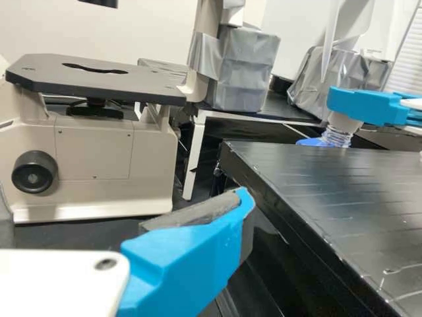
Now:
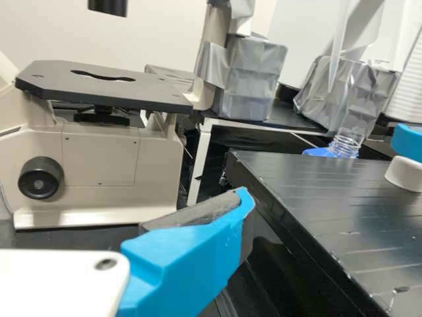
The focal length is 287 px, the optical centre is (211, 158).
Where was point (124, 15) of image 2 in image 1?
[115, 6]
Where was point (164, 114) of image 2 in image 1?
[158, 106]
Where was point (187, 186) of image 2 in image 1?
[182, 179]
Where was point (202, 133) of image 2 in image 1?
[196, 125]
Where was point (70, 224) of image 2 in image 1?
[67, 218]
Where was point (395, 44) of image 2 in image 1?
[387, 33]
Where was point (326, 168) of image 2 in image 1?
[320, 156]
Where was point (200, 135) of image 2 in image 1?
[195, 127]
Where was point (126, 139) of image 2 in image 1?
[120, 131]
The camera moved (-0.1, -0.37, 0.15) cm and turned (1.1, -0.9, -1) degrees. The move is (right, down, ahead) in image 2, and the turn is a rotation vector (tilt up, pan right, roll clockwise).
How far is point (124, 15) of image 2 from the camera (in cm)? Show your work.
Same point in image 1: (115, 6)
Lens distortion: small
With the camera's turn undone = (115, 6) rotated by (-1.1, 0.9, 1) degrees = (123, 12)
Shift in y = 12 − 15 = -3 px, too small to triangulate
Estimated depth ≈ 35.4 cm
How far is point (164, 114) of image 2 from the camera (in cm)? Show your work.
Same point in image 1: (158, 106)
Lens distortion: small
With the camera's turn undone = (158, 106) rotated by (-1.1, 0.9, 1) degrees = (164, 111)
Shift in y = 111 − 114 = -3 px, too small to triangulate
Estimated depth ≈ 42.1 cm
